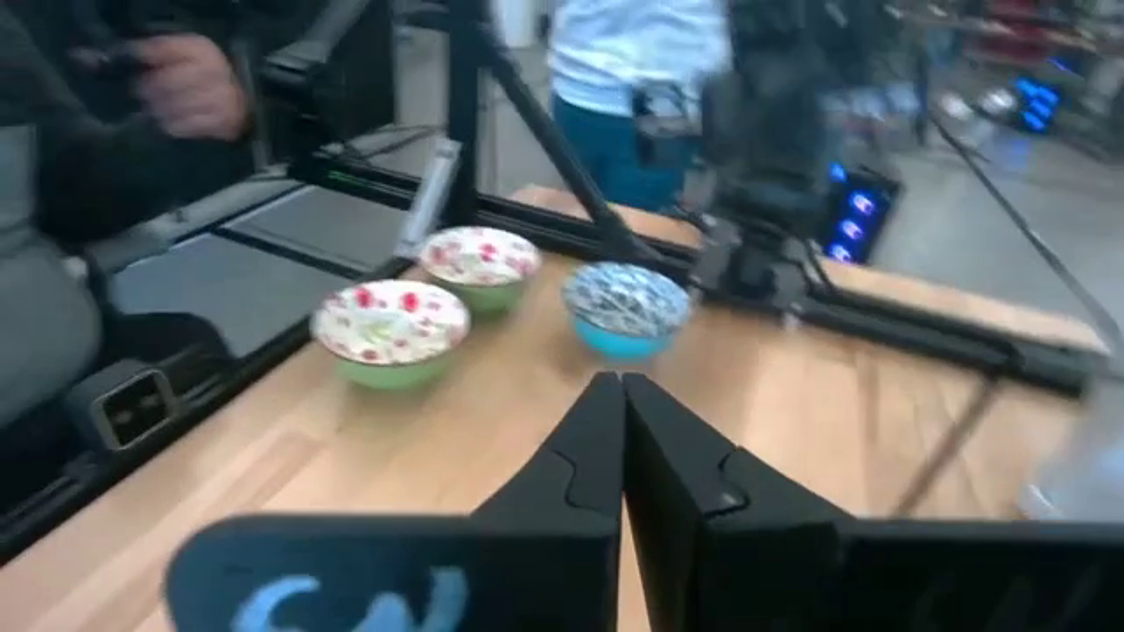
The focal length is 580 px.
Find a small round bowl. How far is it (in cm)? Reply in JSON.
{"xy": [392, 323], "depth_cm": 51.3}
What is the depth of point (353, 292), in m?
0.499
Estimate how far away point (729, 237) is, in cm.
64.5
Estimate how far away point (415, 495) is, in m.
0.385
